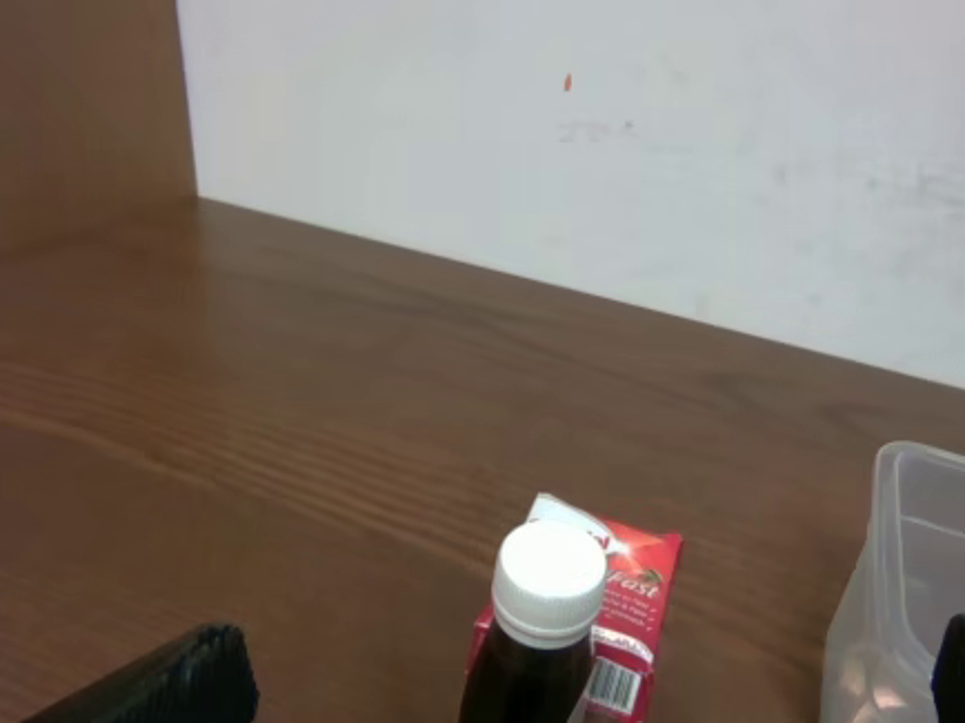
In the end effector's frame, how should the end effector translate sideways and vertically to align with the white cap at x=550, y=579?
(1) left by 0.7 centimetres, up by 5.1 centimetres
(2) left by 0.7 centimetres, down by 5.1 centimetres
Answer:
2
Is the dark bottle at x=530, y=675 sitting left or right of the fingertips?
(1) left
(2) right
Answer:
1
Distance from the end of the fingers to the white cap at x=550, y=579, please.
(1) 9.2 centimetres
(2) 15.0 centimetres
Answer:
1
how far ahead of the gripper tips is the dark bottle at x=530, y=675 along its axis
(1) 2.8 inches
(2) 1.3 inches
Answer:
1
